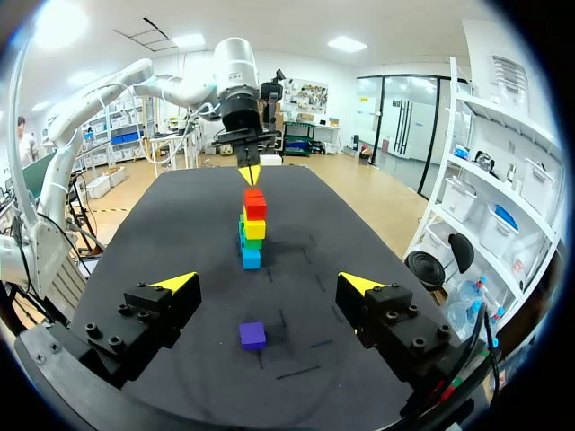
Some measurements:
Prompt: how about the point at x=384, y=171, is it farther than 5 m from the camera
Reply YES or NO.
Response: NO

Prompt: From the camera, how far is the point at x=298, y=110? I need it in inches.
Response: Roughly 160.1 in.

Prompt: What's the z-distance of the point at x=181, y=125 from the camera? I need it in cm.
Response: Estimated at 191.6 cm.

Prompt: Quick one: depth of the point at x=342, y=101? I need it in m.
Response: 4.090 m.

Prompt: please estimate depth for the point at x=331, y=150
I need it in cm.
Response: Around 438.3 cm.

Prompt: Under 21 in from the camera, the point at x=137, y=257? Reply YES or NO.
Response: YES

